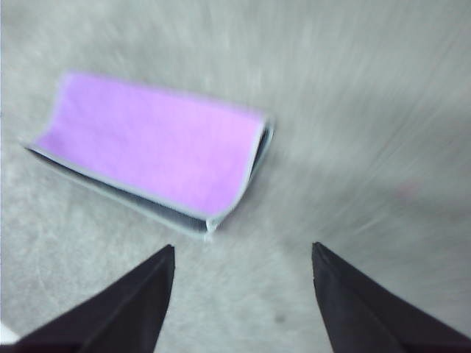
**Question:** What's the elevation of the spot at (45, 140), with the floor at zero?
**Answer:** It's 1.8 centimeters up.

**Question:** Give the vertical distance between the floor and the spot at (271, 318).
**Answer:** It's 0.0 centimeters up.

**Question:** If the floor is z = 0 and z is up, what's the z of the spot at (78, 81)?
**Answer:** Its height is 1.7 centimeters.

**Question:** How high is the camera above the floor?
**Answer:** It's 25.8 centimeters up.

